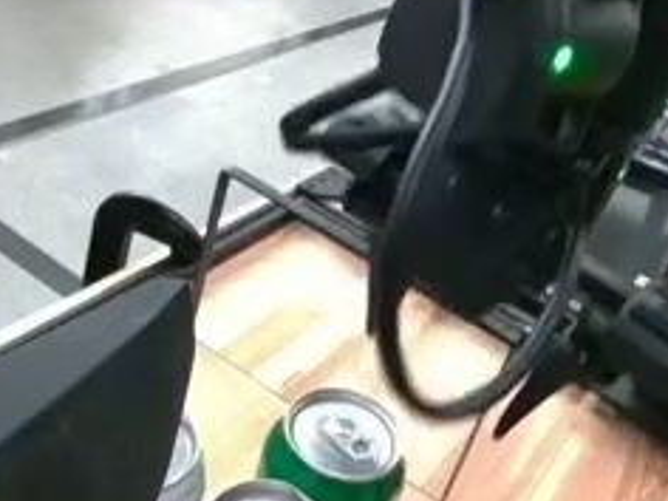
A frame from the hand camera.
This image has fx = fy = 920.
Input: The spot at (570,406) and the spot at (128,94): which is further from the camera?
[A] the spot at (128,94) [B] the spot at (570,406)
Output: A
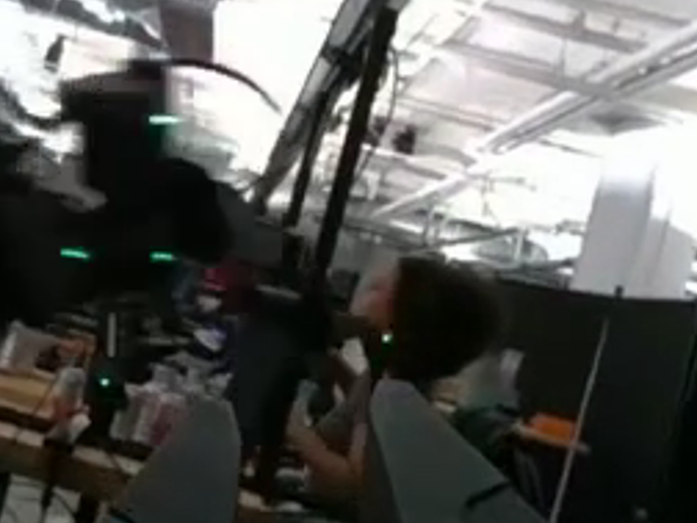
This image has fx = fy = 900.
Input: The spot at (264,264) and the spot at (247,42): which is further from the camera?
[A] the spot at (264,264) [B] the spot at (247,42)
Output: B
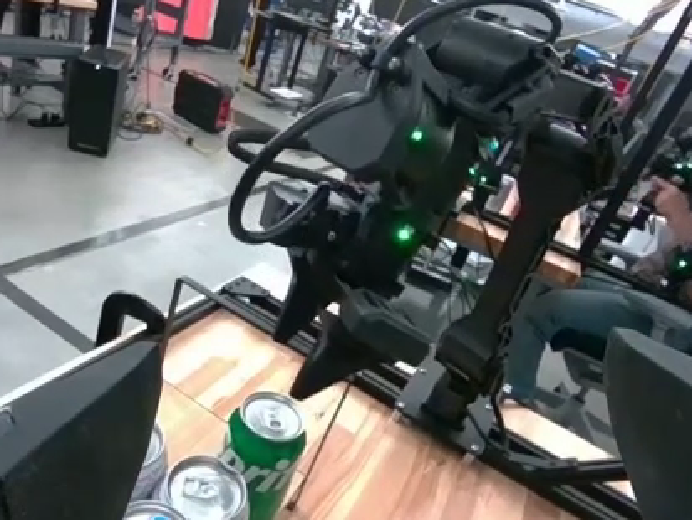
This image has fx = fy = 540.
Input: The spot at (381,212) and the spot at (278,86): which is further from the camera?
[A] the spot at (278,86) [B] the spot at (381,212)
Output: A
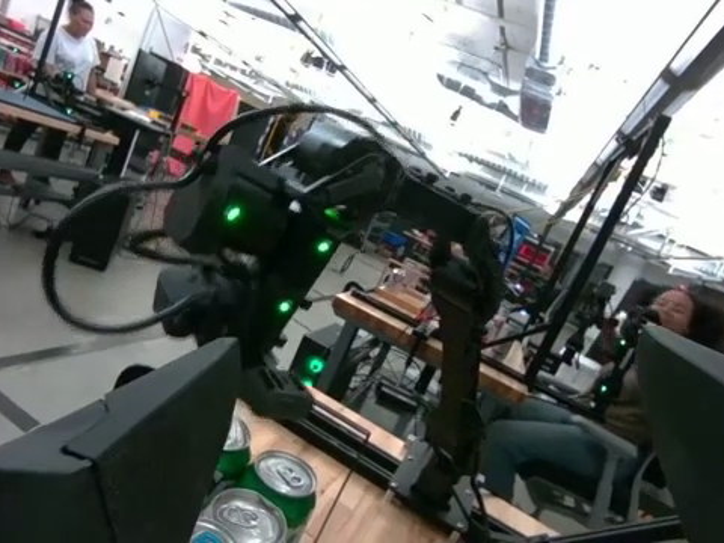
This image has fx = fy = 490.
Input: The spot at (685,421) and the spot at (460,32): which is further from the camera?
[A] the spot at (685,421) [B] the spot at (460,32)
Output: B
